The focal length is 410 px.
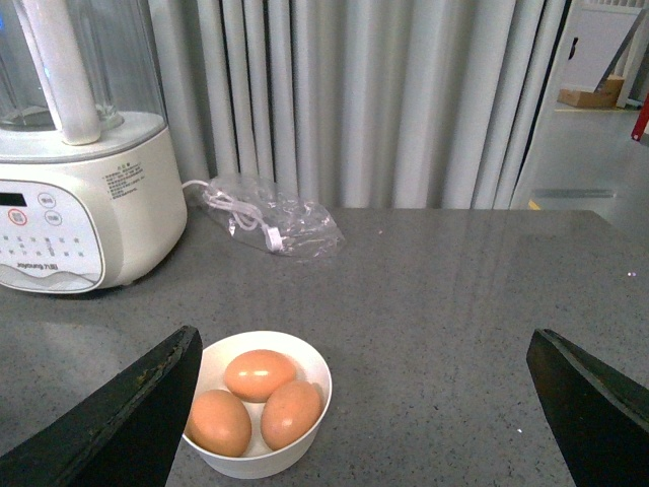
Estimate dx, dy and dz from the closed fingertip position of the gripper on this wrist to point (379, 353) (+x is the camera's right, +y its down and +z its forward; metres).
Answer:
(0.045, 0.080, 0.293)

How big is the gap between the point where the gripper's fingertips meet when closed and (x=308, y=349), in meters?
0.243

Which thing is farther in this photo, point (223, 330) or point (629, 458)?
point (223, 330)

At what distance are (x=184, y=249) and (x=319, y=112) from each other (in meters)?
0.285

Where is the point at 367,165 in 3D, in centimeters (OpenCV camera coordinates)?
(6.9, -13.6, 66.4)

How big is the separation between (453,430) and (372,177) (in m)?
0.454

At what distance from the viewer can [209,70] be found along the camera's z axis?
1.845ft

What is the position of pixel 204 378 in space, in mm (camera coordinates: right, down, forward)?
(-98, 105, 325)

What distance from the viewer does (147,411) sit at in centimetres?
7.5

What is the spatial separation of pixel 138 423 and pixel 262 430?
23.9cm

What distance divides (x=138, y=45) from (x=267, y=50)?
0.546 feet

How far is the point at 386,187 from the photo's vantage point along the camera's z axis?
0.703 metres

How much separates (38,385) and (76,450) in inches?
15.05

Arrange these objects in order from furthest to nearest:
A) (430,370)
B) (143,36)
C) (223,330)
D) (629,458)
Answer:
(143,36) → (223,330) → (430,370) → (629,458)

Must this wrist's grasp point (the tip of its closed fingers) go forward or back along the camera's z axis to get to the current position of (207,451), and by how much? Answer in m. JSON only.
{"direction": "forward", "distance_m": 0.155}

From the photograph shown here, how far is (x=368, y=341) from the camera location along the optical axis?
1.335 ft

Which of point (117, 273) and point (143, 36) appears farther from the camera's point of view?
point (143, 36)

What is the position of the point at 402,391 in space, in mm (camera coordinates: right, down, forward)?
(67, 125, 353)

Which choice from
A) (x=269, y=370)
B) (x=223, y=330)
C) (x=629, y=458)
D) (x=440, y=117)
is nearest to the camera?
(x=629, y=458)

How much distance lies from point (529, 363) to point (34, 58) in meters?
0.462

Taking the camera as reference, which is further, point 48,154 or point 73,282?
point 73,282

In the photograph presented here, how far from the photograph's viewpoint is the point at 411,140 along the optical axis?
2.088 feet

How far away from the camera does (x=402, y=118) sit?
2.076 ft

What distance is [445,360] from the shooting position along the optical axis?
383mm

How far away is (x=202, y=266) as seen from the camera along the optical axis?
526mm

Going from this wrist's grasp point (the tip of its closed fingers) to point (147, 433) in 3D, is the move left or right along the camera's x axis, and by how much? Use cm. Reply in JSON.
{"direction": "left", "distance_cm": 4.2}

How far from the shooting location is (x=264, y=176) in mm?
657
